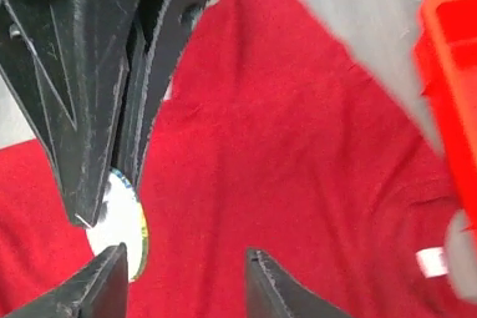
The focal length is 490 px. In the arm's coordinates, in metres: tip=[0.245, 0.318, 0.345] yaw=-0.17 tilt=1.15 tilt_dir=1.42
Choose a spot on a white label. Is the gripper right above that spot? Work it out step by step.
White label: at (431, 258)
Spot straight below the gripper: (204, 311)
Error right in the picture ≈ 0.217 m
Error up in the picture ≈ 0.049 m
Picture right, in the arm's axes = (cos(yaw), sin(yaw)) = (cos(-0.17), sin(-0.17)) = (0.986, -0.169)
Picture up, in the arm's axes = (-sin(yaw), cos(yaw)) = (0.169, 0.986)
Move = error right × picture right + error up × picture up = 0.217 × (0.986, -0.169) + 0.049 × (0.169, 0.986) = (0.222, 0.012) m
Goal = tip + move = (0.245, 0.318) + (0.222, 0.012) = (0.467, 0.330) m
Length of the move = √(0.222² + 0.012²) = 0.222 m
Lined up (within 0.02 m)? 0.222 ≥ 0.02, so no
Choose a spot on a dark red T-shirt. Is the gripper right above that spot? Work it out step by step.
Dark red T-shirt: at (282, 152)
Spot straight below the gripper: (204, 311)
Error right in the picture ≈ 0.079 m
Error up in the picture ≈ 0.159 m
Picture right, in the arm's axes = (cos(yaw), sin(yaw)) = (cos(-0.17), sin(-0.17)) = (0.986, -0.169)
Picture up, in the arm's axes = (-sin(yaw), cos(yaw)) = (0.169, 0.986)
Move = error right × picture right + error up × picture up = 0.079 × (0.986, -0.169) + 0.159 × (0.169, 0.986) = (0.105, 0.143) m
Goal = tip + move = (0.245, 0.318) + (0.105, 0.143) = (0.350, 0.461) m
Length of the move = √(0.105² + 0.143²) = 0.177 m
Lined up (within 0.02 m)? 0.177 ≥ 0.02, so no
